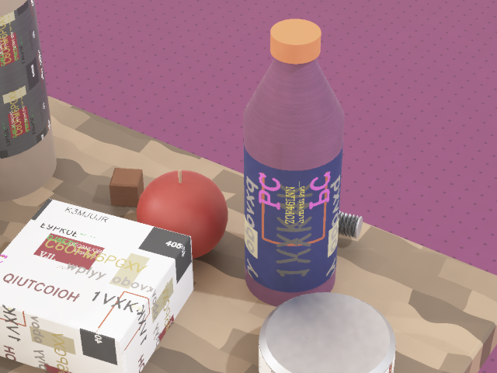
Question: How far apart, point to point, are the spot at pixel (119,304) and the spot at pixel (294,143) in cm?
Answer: 14.8

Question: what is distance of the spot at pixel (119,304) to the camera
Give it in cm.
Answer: 71.0

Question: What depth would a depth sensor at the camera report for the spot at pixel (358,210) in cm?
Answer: 233.6

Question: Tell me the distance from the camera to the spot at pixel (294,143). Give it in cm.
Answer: 69.1

